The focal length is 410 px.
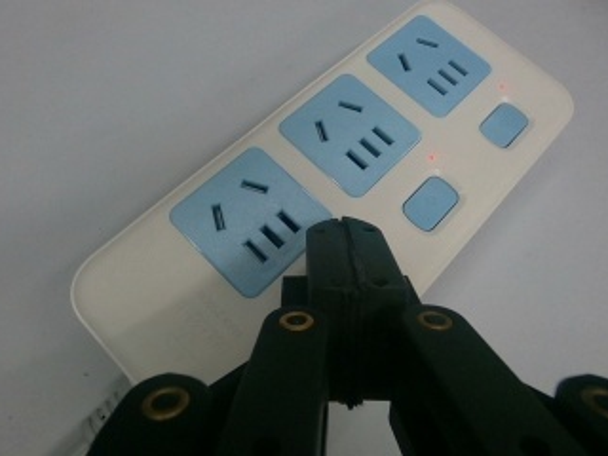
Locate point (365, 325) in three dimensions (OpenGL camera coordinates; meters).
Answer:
(0.012, -0.019, -0.079)

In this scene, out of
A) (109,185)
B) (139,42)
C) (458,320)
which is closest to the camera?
(458,320)

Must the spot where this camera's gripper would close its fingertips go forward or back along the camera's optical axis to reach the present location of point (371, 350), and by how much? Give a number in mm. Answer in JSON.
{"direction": "back", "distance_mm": 34}

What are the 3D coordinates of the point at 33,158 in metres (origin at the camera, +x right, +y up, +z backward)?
(-0.098, 0.025, -0.148)

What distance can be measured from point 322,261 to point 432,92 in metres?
0.084

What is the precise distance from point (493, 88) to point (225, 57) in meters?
0.105

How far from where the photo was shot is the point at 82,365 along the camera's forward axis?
0.126 meters

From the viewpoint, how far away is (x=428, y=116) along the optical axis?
134 mm

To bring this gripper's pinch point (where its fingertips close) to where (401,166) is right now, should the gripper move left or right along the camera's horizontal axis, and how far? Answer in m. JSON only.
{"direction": "right", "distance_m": 0.021}

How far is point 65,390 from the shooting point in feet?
0.405

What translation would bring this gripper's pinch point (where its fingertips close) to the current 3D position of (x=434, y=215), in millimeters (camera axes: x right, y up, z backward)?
(29, 11, -8)

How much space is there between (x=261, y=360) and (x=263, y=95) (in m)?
0.129

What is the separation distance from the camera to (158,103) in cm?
16.1

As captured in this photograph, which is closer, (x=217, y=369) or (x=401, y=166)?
(x=217, y=369)

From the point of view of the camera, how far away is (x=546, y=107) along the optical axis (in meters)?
0.142

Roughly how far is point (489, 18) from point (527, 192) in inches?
3.62

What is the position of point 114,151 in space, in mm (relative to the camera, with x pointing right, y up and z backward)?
(-70, 29, -152)

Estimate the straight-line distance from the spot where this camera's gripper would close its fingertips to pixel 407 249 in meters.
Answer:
0.021

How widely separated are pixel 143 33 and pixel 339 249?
0.466 feet

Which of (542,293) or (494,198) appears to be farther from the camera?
(542,293)

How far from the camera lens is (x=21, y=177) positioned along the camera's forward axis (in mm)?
146

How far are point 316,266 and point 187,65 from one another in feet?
0.407

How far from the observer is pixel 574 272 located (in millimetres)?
155

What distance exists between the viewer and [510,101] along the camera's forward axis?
5.56 inches

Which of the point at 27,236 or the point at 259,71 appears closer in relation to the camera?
the point at 27,236

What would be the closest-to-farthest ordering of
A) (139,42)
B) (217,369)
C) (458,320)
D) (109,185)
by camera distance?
1. (458,320)
2. (217,369)
3. (109,185)
4. (139,42)

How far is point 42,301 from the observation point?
13.2cm
